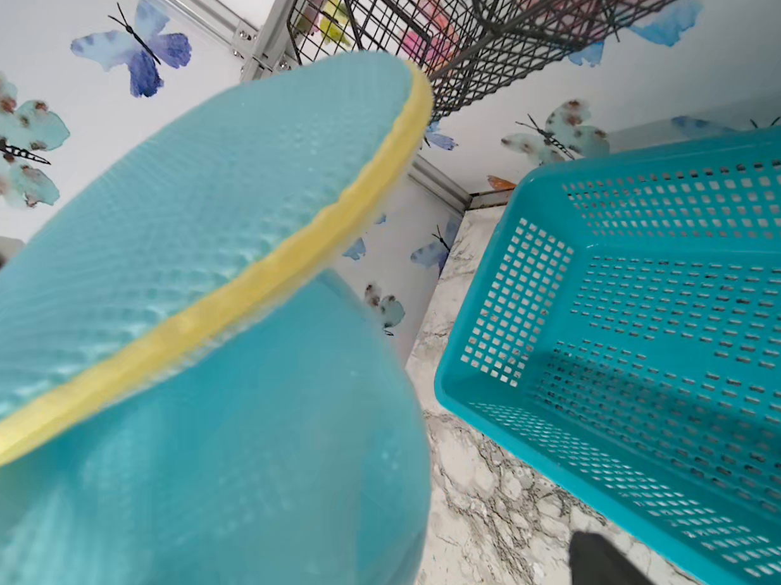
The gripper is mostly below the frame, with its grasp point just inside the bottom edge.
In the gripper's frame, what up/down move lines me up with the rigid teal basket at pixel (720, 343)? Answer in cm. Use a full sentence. The up/down move of the end effector in its own frame that lines it up with the rigid teal basket at pixel (720, 343) is 8.5 cm down.
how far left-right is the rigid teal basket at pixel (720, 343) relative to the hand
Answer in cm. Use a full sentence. Seen from the wrist camera, the rigid teal basket at pixel (720, 343) is offset from the fingertips by 27.6 cm to the right.
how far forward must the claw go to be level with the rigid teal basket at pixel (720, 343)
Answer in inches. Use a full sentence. The gripper's remaining advance to be level with the rigid teal basket at pixel (720, 343) is 9.7 in.
